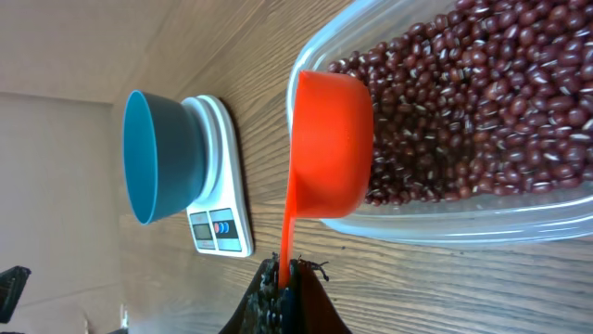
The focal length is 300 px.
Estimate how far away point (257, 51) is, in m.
0.347
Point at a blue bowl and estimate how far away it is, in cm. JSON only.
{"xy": [163, 137], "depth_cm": 31.8}
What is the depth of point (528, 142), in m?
0.129
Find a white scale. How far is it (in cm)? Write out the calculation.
Pixel: (217, 211)
Endpoints: (198, 95), (224, 255)
Span in pixels = √((224 − 198)² + (255 − 95)²) = 162 px
Actual span ≈ 21.2 cm
Distance from the camera = focal length × actual span ÷ span in pixels = 300 × 21.2 ÷ 162 = 39.3 cm
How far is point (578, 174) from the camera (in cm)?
11.4
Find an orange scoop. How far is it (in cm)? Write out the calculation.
Pixel: (332, 117)
Endpoints: (288, 179), (366, 186)
Span in pixels = √((366 − 288)² + (186 − 179)²) = 78 px
Actual span ≈ 2.9 cm
Distance from the camera = focal length × actual span ÷ span in pixels = 300 × 2.9 ÷ 78 = 11.2 cm
